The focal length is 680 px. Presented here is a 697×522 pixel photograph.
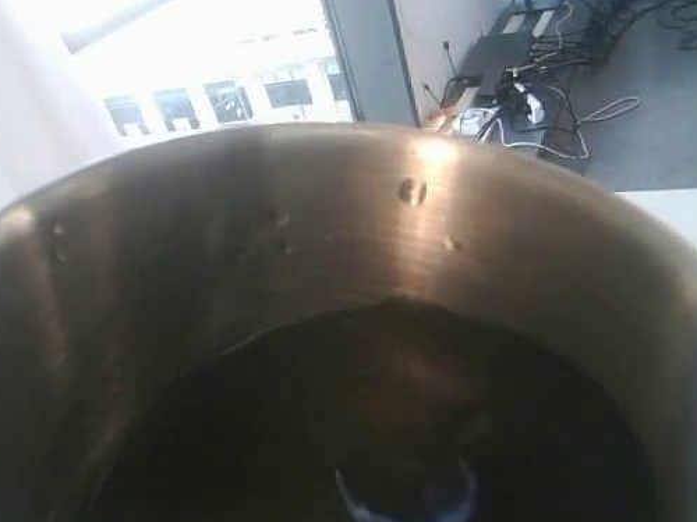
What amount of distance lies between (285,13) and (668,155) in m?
1.286

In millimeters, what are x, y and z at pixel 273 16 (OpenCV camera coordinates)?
(-257, -843, 2352)

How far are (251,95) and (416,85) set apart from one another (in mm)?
659

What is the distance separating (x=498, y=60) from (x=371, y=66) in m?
0.542

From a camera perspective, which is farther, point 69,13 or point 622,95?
point 622,95

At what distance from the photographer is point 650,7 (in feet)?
9.040

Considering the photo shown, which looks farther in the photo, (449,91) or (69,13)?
(449,91)

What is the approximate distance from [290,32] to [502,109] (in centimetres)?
78.0

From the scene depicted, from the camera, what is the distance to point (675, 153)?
1.898 metres

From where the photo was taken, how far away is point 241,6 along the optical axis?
236.8cm

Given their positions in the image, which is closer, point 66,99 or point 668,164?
point 66,99

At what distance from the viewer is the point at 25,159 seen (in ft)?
1.821

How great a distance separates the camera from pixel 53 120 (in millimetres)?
574

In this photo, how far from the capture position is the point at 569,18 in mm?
2778

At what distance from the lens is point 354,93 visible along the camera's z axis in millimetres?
2252

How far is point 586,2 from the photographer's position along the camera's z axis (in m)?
2.866

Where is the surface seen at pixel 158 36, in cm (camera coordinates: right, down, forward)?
(-70.8, -83.5, 252.8)
